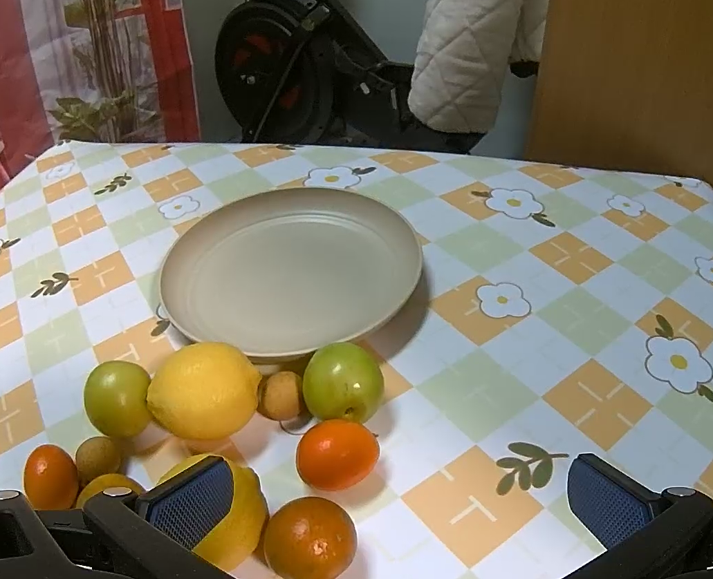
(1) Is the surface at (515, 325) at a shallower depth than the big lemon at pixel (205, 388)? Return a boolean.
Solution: False
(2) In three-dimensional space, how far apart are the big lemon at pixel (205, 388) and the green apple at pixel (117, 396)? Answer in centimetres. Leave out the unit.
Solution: 5.9
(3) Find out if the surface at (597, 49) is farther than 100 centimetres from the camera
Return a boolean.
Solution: False
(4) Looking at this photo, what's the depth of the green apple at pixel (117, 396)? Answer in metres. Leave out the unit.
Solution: 0.275
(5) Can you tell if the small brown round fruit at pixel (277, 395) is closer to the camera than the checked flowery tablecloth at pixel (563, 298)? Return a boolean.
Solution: True
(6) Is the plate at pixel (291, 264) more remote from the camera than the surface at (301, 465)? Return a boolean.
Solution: True
